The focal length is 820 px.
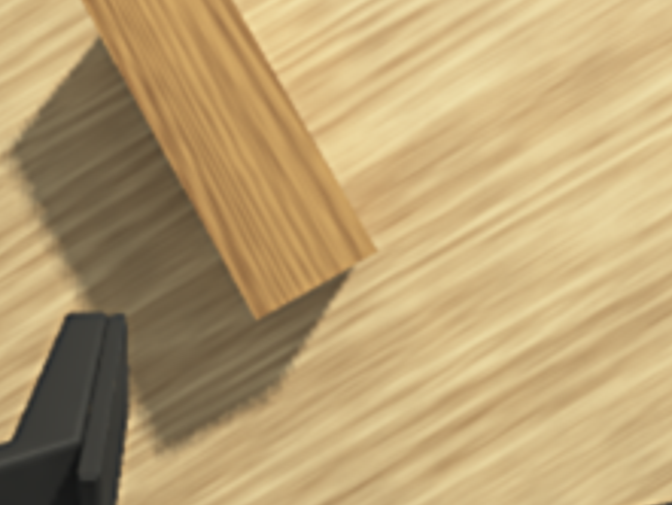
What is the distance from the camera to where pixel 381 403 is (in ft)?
1.274

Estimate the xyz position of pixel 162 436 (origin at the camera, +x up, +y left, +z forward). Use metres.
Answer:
(-0.083, 0.079, 0.381)

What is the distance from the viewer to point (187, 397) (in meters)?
0.382

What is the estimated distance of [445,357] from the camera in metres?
0.390

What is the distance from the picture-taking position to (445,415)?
39.1 cm

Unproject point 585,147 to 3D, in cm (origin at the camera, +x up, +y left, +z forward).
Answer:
(4.9, -11.3, 39.5)

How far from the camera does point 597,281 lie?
39.5 cm

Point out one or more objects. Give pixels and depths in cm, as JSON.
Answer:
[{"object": "block", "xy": [226, 126], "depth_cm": 33.2}]

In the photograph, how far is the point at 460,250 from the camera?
0.391 meters

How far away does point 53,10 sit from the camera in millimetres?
375

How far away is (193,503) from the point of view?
1.254ft
